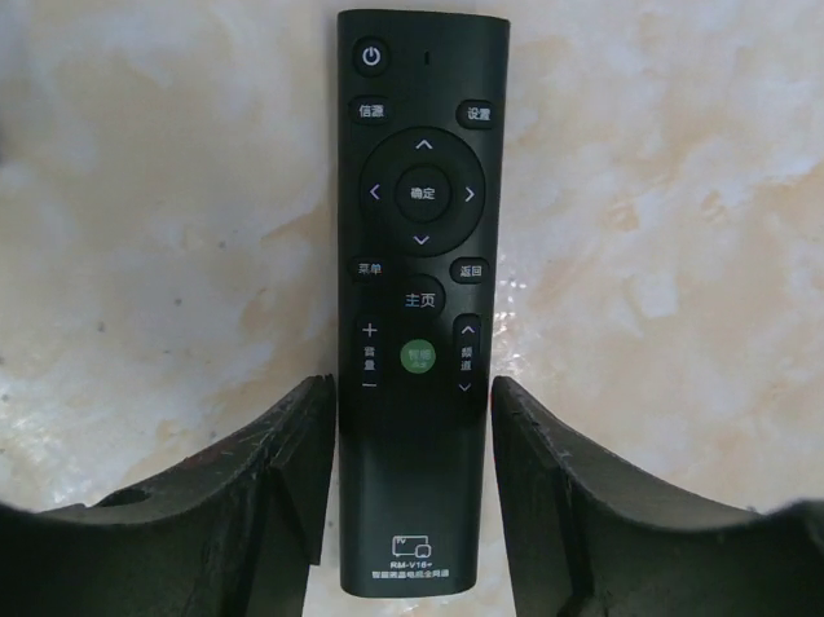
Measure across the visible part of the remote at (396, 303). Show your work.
Physical size ≈ 3.8 cm
Endpoints: (339, 303), (493, 303)
Size in the image = 493 − 339 = 154 px
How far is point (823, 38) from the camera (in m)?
0.160
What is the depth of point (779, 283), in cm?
17.6
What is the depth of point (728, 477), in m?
0.190
